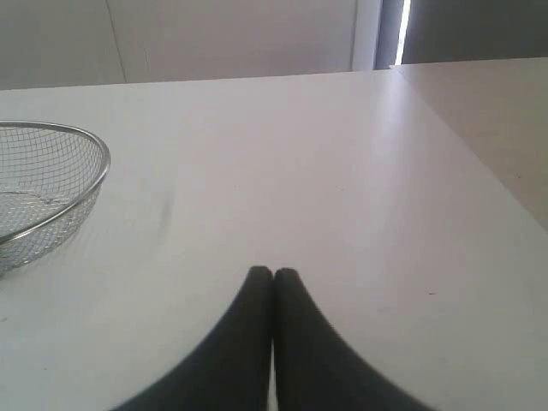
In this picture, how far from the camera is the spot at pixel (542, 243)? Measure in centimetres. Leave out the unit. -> 36.1
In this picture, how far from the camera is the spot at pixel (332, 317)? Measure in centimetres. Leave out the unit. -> 30.7
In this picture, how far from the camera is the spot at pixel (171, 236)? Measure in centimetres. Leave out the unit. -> 38.8
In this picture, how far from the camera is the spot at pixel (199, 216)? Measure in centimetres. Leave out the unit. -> 41.2
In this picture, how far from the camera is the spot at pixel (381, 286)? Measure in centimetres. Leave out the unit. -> 33.0
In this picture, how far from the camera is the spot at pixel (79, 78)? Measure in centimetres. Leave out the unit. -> 102.3
